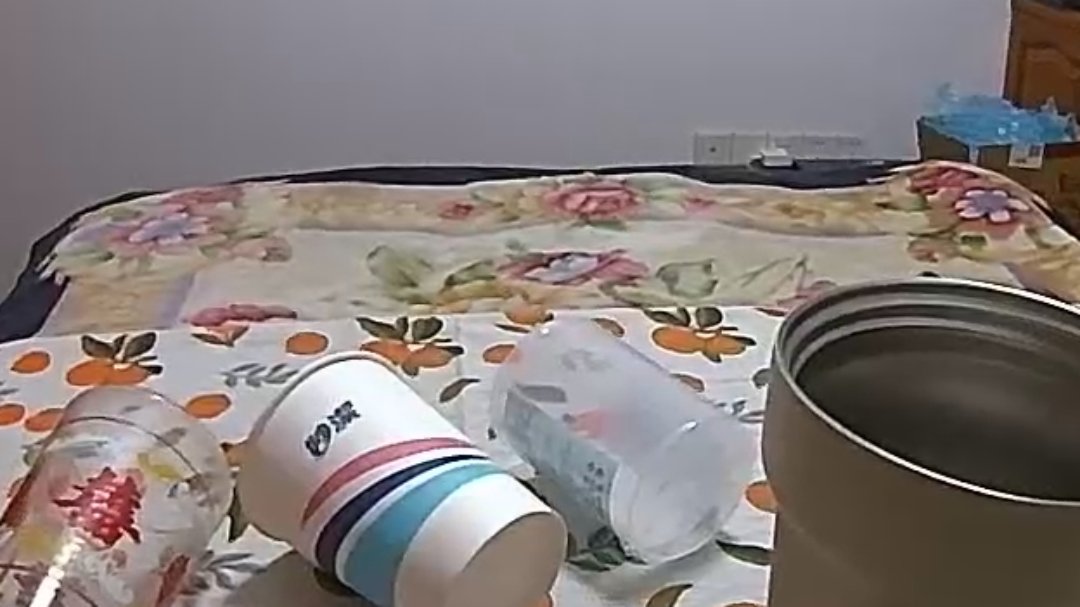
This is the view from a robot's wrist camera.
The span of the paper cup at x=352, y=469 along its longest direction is 4 in.
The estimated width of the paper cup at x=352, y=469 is 2 in.
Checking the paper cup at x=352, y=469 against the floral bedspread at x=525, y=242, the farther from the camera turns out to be the floral bedspread.
